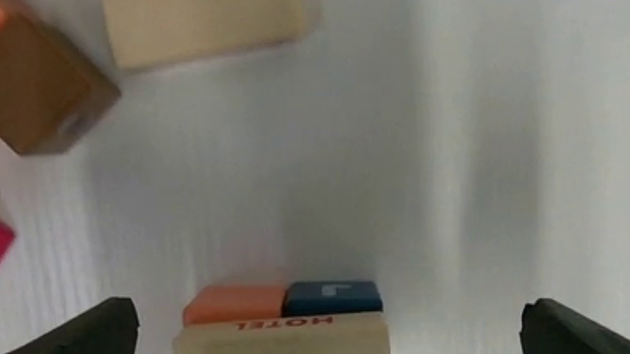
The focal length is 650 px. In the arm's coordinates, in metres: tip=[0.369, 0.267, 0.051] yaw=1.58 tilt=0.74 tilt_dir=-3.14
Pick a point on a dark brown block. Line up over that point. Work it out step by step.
Dark brown block: at (27, 82)
Spot straight below the gripper: (328, 263)
Gap right in the image ≈ -0.085 m
Gap up in the image ≈ 0.058 m
Image right, in the arm's axes = (cos(yaw), sin(yaw)) = (cos(1.58), sin(1.58)) = (-0.009, 1.000)
Image up, in the arm's axes = (-sin(yaw), cos(yaw)) = (-1.000, -0.009)
Move = gap right * image right + gap up * image up = -0.085 * (-0.009, 1.000) + 0.058 * (-1.000, -0.009) = (-0.057, -0.086) m
Goal = tip + move = (0.369, 0.267) + (-0.057, -0.086) = (0.312, 0.181) m
Distance to move = sqrt((-0.057)^2 + (-0.086)^2) = 0.103 m
Lined up before the move (within 0.02 m)? 0.103 >= 0.02, so no
